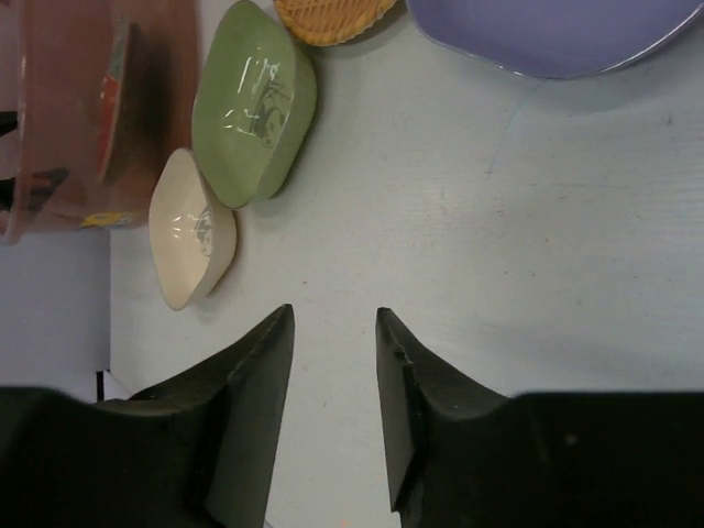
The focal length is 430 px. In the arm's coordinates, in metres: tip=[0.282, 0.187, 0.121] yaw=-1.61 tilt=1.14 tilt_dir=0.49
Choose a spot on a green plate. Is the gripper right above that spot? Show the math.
Green plate: at (253, 103)
Going straight down, the gripper lands at: (493, 305)
Error right in the picture ≈ -0.226 m
Error up in the picture ≈ 0.167 m
Picture right, in the arm's axes = (cos(yaw), sin(yaw)) = (cos(-1.61), sin(-1.61)) = (-0.039, -0.999)
Picture up, in the arm's axes = (-sin(yaw), cos(yaw)) = (0.999, -0.039)
Move = error right * picture right + error up * picture up = -0.226 * (-0.039, -0.999) + 0.167 * (0.999, -0.039) = (0.176, 0.219) m
Target = tip + move = (0.282, 0.187) + (0.176, 0.219) = (0.458, 0.406) m
Distance to move = sqrt(0.176^2 + 0.219^2) = 0.281 m
Lined up (within 0.02 m)? 0.281 >= 0.02, so no
